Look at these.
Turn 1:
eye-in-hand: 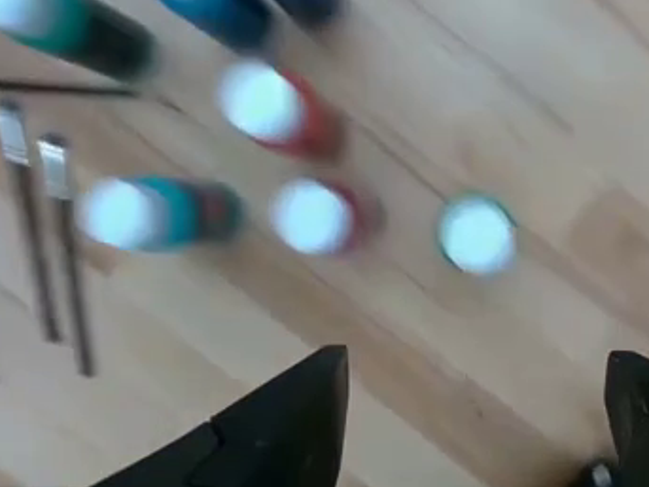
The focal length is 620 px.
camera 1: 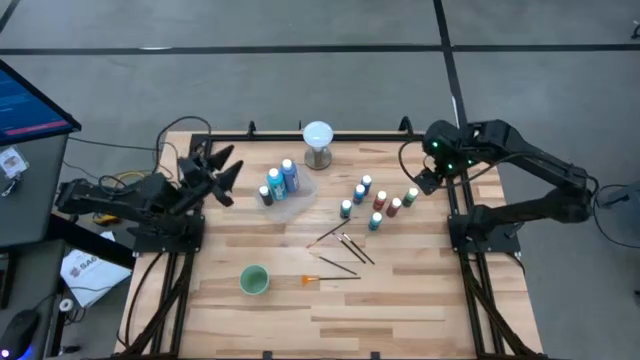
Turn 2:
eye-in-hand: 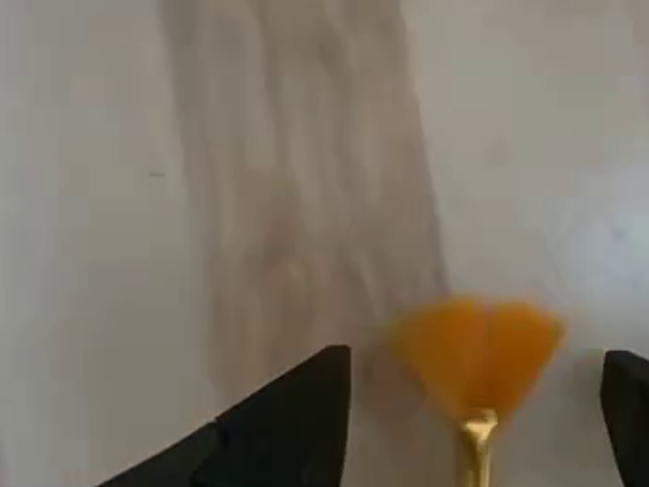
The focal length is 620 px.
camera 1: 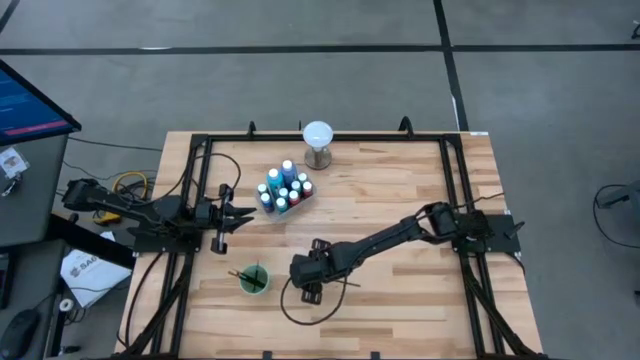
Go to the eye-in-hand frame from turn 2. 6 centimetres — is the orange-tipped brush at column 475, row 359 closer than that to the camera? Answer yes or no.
no
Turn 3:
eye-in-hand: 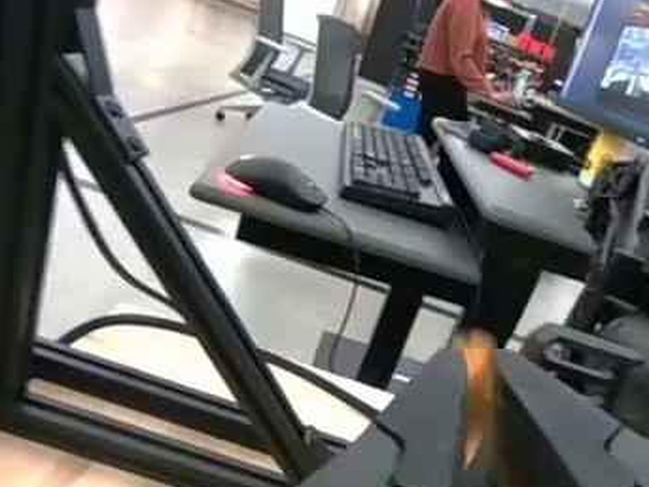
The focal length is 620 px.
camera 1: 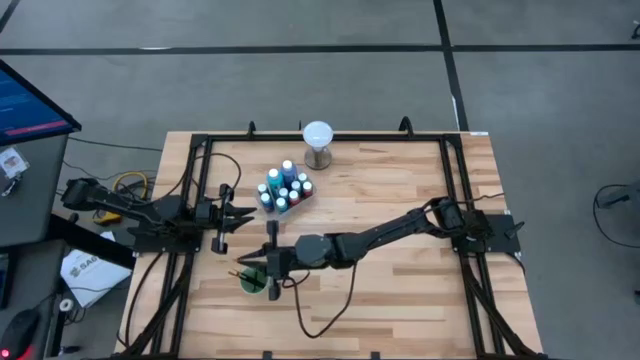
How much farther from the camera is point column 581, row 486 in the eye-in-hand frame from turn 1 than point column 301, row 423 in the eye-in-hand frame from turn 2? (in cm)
22.1
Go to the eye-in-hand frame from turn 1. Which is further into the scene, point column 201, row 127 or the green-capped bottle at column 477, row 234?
point column 201, row 127
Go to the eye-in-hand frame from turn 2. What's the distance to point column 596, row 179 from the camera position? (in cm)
10.4
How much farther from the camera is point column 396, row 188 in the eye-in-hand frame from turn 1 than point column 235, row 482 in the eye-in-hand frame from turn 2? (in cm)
27.3
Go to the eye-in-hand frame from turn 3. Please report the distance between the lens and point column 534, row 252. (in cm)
69.6
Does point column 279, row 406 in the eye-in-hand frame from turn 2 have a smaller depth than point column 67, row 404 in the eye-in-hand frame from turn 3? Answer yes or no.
yes
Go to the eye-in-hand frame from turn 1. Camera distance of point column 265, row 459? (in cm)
6.8
